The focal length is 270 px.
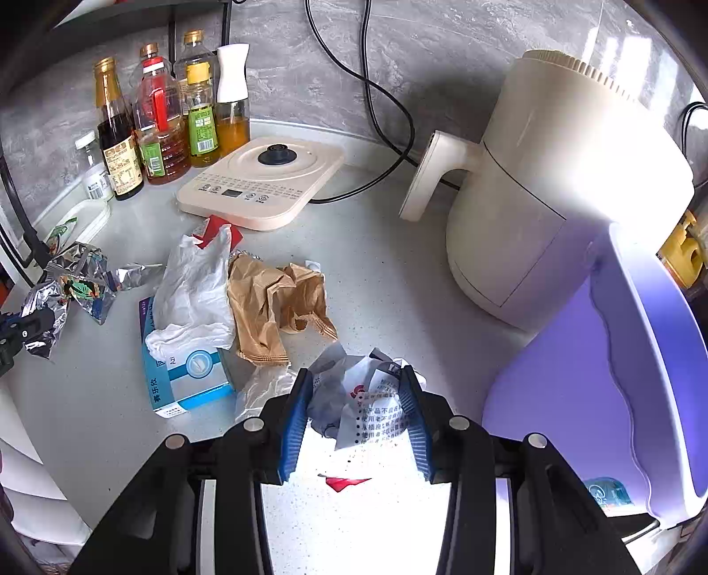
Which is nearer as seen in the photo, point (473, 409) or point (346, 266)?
point (473, 409)

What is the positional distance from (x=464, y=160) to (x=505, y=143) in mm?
56

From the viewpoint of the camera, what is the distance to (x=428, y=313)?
0.25 m

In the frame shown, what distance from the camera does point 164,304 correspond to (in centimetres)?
16.5

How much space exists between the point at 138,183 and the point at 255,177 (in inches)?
9.06

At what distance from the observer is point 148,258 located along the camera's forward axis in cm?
24.3

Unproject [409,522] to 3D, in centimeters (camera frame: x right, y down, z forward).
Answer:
(3.9, 15.4, 14.3)

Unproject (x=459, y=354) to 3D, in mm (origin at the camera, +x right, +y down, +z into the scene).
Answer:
(96, 46, 230)

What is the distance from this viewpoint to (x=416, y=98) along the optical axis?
30.3 centimetres

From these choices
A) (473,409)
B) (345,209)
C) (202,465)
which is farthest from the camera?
(345,209)

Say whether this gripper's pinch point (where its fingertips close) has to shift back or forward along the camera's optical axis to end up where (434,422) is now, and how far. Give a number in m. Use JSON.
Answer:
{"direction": "back", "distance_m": 0.052}

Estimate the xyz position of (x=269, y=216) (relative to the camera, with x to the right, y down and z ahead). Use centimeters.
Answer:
(-8.7, -9.0, 26.2)

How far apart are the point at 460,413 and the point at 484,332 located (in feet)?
0.29

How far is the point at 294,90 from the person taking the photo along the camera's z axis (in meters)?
0.34

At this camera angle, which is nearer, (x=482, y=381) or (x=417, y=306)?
(x=482, y=381)

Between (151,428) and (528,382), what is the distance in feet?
0.89

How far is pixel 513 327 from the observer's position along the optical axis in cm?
25.6

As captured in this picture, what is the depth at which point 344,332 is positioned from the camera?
0.23m

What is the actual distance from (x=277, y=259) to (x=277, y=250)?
0.042 feet

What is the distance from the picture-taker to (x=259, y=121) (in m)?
0.39

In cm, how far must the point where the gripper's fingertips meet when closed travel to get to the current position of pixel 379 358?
1.6

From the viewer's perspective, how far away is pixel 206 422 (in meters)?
0.17

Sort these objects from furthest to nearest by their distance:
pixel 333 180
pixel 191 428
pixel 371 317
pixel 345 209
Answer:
1. pixel 333 180
2. pixel 345 209
3. pixel 371 317
4. pixel 191 428

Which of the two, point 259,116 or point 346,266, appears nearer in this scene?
point 346,266

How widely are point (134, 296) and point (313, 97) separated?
0.39 m

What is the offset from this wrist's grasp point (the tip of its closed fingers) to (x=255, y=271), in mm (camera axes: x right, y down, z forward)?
(-65, -57, 39)

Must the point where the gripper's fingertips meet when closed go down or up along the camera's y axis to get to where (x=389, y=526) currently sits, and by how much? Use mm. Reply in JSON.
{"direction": "down", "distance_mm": 118}
